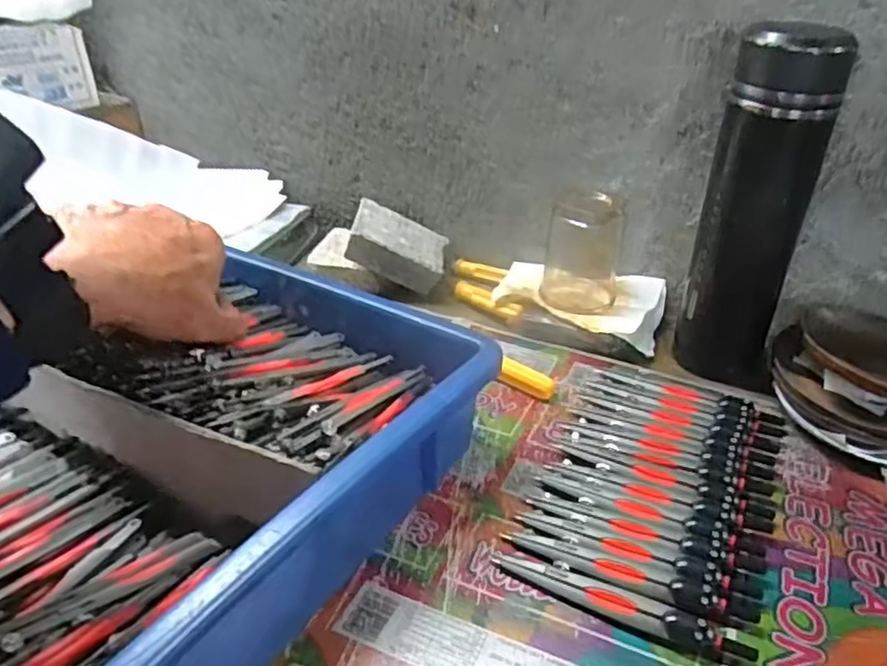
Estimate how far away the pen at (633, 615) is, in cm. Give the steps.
Edges: (493, 563), (757, 659)
Physical span across the line of sight ~ 13.5 cm
Apparent span = sqrt((757 - 493)**2 + (659 - 563)**2) = 281 px
Focal length ~ 660 px
Distance from the camera = focal length * physical span / apparent span = 660 * 13.5 / 281 = 31.7 cm
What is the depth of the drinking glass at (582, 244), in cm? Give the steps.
Edges: (588, 189), (575, 314)
Physical span across the line of sight ~ 9.7 cm
Apparent span = sqrt((588 - 575)**2 + (314 - 189)**2) = 126 px
Distance from the camera = focal length * physical span / apparent span = 660 * 9.7 / 126 = 50.8 cm
